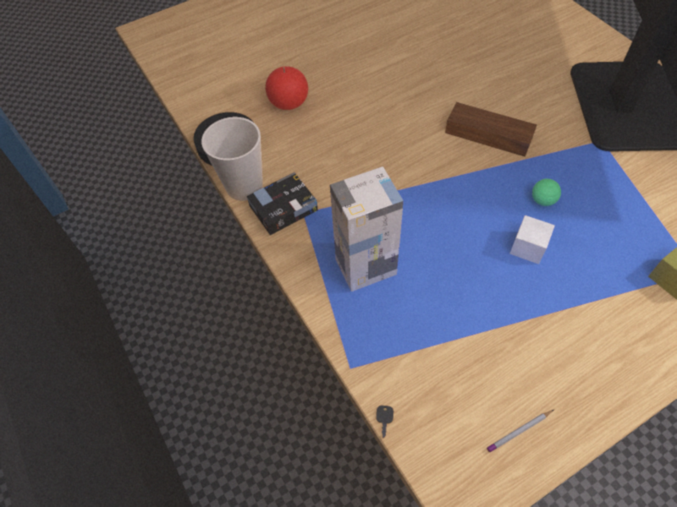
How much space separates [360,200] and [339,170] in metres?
0.277

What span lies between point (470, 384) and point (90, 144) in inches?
63.82

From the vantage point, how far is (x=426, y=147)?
986 millimetres

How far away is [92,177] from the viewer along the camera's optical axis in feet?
6.010

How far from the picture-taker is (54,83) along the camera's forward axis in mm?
2086

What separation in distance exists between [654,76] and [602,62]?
9.2 centimetres

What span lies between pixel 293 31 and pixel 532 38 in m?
0.480

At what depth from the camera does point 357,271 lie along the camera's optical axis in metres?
0.795

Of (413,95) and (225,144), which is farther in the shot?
(413,95)

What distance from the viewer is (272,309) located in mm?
1547

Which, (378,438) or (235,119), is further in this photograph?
(235,119)

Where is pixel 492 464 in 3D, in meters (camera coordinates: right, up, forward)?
(0.188, -0.258, 0.700)

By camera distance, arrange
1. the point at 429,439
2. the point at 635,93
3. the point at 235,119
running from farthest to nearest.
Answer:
the point at 635,93, the point at 235,119, the point at 429,439

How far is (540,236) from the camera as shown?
2.701 feet

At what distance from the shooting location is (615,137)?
966 millimetres

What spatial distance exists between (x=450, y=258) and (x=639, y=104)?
1.556ft

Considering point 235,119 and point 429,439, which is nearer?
point 429,439

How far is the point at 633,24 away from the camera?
2.138 metres

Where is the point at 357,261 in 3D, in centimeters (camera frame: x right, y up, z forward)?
(2.6, -1.1, 77.3)

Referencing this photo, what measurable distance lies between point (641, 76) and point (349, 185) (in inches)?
22.13

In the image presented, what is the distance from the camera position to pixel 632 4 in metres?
2.201

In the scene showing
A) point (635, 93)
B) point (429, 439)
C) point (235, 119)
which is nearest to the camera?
point (429, 439)

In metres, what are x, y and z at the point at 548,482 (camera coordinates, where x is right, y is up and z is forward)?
(0.252, -0.275, 0.686)
